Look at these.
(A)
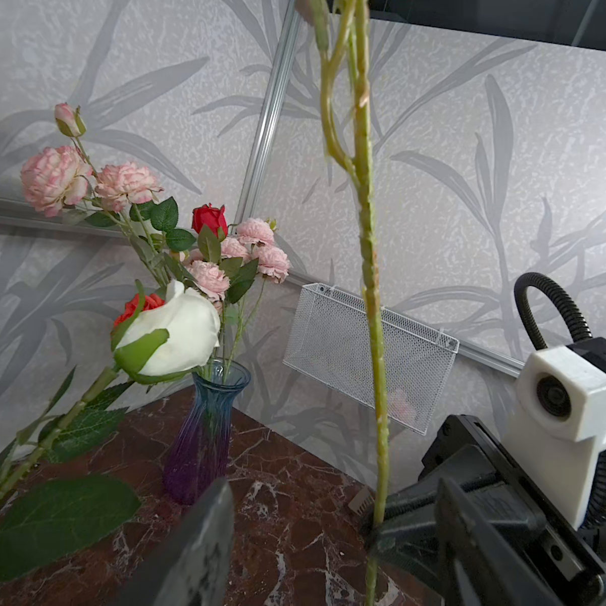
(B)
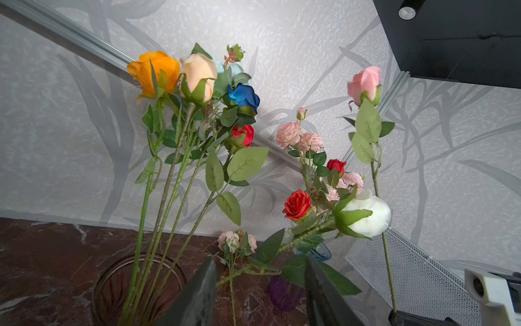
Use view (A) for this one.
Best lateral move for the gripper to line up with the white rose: left.
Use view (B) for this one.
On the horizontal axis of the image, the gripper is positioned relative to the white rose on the left.
